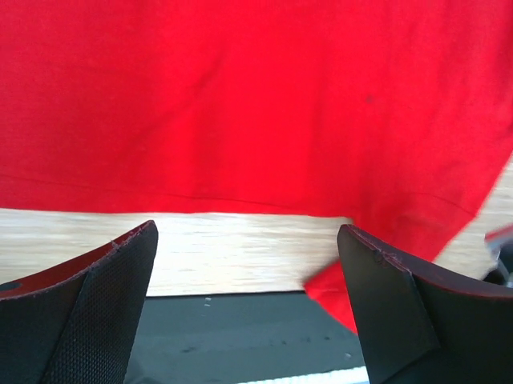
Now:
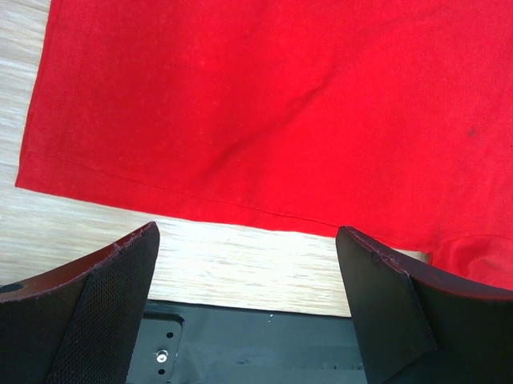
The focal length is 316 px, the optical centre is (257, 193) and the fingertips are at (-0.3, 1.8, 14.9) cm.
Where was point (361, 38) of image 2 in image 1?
[243, 22]
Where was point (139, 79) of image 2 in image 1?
[29, 83]
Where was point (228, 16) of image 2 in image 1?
[108, 14]
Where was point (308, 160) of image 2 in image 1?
[214, 142]
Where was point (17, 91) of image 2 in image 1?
out of view
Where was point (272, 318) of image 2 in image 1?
[210, 302]
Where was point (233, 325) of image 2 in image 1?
[171, 313]
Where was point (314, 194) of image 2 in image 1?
[227, 173]
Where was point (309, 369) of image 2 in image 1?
[257, 348]
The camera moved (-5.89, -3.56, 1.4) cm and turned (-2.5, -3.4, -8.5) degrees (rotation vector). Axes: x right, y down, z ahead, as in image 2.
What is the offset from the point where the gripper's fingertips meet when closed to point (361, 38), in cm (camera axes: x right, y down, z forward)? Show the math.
Same point in image 1: (243, 22)
Lens distortion: small
With the camera's turn undone = (243, 22) rotated by (2.5, 3.4, 8.5) degrees = (289, 5)
Shift in x = 289 - 361 = -72 px
Pixels from centre = 289 - 257 = 32 px
Depth = (focal length × move right - pixels from centre × move ahead) / shift = (316 × (-5.89) - 32 × 1.4) / (-72) = (-1861.24 - 44.8) / (-72) = -1906.04 / (-72) = 26.5 cm
Right of the camera ≈ 8.8 cm
Down from the camera ≈ -13.2 cm
Offset = (right, down, depth) - fingertips = (8.8, -13.2, 26.5) - (-0.3, 1.8, 14.9) = (9.1, -15.0, 11.6) cm
Between the fingers? no
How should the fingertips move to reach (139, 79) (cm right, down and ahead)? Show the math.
Same point in image 1: (29, 83)
Lens distortion: small
With the camera's turn undone = (29, 83) rotated by (2.5, 3.4, 8.5) degrees = (72, 41)
Shift in x = 72 - 139 = -67 px
Pixels from centre = 72 - 257 = -185 px
Depth = (focal length × move right - pixels from centre × move ahead) / shift = (316 × (-5.89) - (-185) × 1.4) / (-67) = (-1861.24 - (-259)) / (-67) = -1602.24 / (-67) = 23.9 cm
Right of the camera = (x - centre x) × depth / focal length = (139 - 257) × 23.9 / 316 = -8.9 cm
Down from the camera = (y - centre y) × depth / focal length = (79 - 193) × 23.9 / 316 = -8.6 cm
Offset = (right, down, depth) - fingertips = (-8.9, -8.6, 23.9) - (-0.3, 1.8, 14.9) = (-8.6, -10.4, 9.0) cm
Between the fingers? no
